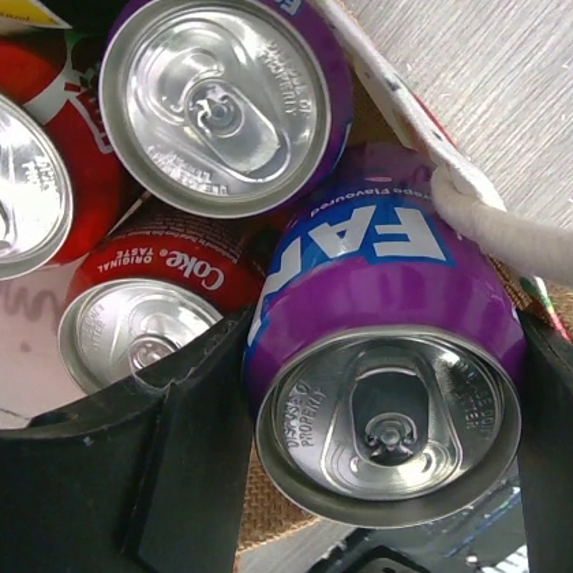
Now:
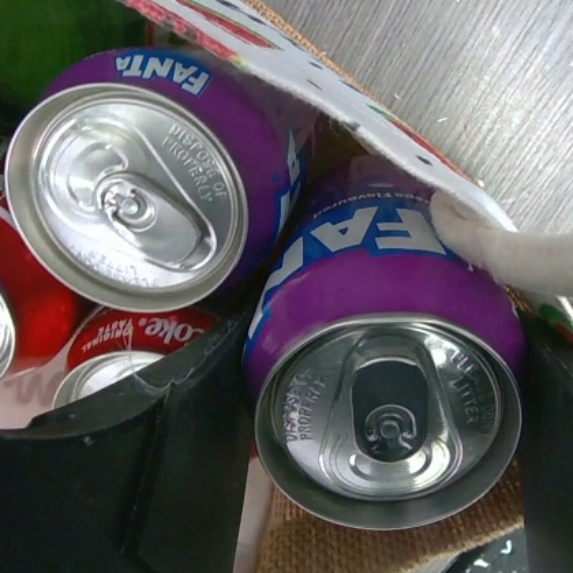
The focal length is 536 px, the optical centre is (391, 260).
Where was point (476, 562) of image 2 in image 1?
hidden
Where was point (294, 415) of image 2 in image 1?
moved
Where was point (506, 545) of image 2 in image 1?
hidden
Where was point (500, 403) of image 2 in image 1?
moved
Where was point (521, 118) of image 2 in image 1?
[514, 105]
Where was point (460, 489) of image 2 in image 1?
moved
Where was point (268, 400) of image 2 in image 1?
moved
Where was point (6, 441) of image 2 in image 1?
on the gripper
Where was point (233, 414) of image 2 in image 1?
on the gripper
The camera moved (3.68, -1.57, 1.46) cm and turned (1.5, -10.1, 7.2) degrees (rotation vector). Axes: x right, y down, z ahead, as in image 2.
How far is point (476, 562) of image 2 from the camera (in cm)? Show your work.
Match in image 1: hidden, so can't triangulate
Depth ≈ 34.3 cm
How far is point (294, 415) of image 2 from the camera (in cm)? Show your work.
Match in image 1: it moved, so can't triangulate
Depth ≈ 10.9 cm
